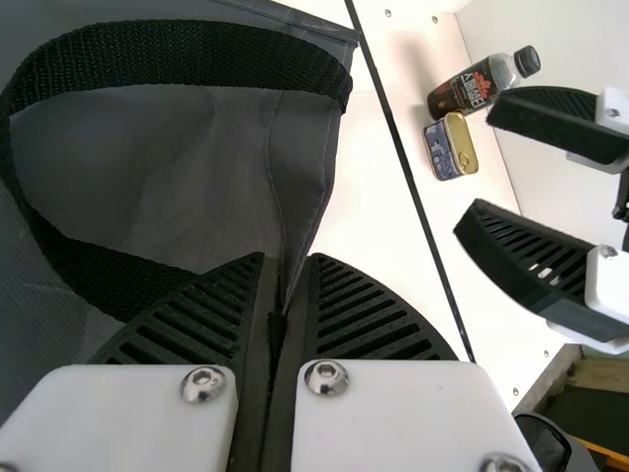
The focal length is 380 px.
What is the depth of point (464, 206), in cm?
64.9
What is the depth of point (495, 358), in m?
0.626
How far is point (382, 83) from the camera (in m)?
0.584
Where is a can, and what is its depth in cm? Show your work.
Pixel: (446, 137)
Edge pixels: (441, 119), (458, 176)
Size in pixels = sqrt((458 - 441)**2 + (176 - 119)**2) = 59 px
Actual size ~ 9.1 cm
Depth = focal length * actual size / size in pixels = 380 * 9.1 / 59 = 58.6 cm
